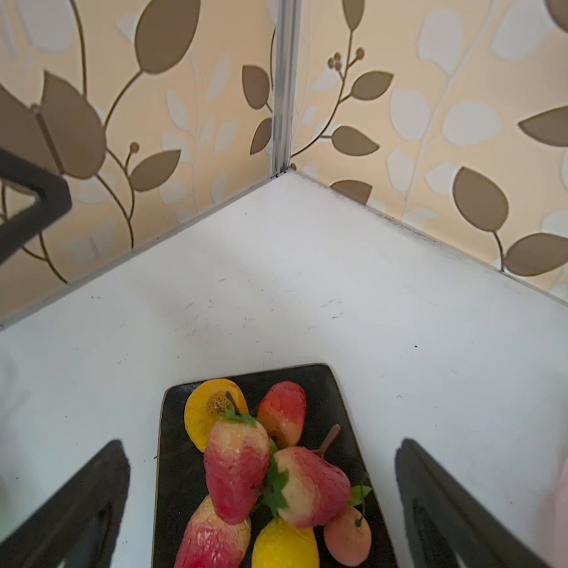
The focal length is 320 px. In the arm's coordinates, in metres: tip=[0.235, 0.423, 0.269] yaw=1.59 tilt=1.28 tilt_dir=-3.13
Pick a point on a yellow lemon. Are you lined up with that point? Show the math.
Yellow lemon: pixel (284, 545)
Where the gripper would land, going straight down: below the picture
Offset right in the picture ≈ 0.024 m
Offset up in the picture ≈ 0.010 m
Picture right, in the arm's axes = (cos(yaw), sin(yaw)) = (cos(1.59), sin(1.59)) = (-0.019, 1.000)
Picture up, in the arm's axes = (-sin(yaw), cos(yaw)) = (-1.000, -0.019)
Move = offset right × picture right + offset up × picture up = 0.024 × (-0.019, 1.000) + 0.010 × (-1.000, -0.019) = (-0.010, 0.024) m
New position = tip + move = (0.235, 0.423) + (-0.010, 0.024) = (0.225, 0.447) m
Distance to move = √((-0.010)² + 0.024²) = 0.026 m
Lined up (within 0.02 m)? 0.026 ≥ 0.02, so no
